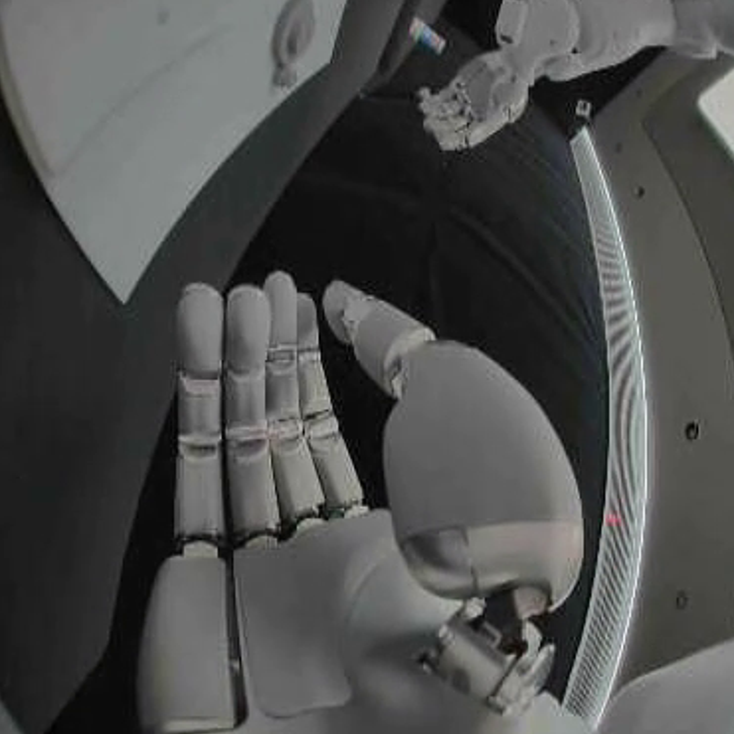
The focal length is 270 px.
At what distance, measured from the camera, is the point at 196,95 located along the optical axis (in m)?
0.121

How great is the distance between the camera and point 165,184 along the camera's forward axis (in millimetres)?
138

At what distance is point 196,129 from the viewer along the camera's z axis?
5.46 inches

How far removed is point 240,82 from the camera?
5.95 inches

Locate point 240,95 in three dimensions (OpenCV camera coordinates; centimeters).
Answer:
(-10.6, -18.0, 16.1)

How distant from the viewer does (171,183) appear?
0.143 meters

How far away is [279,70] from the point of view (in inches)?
7.34

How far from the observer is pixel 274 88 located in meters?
0.196

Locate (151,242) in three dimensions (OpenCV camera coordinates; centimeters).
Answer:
(-16.0, -7.3, 15.0)

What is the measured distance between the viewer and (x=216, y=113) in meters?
0.149

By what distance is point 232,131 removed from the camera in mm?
180
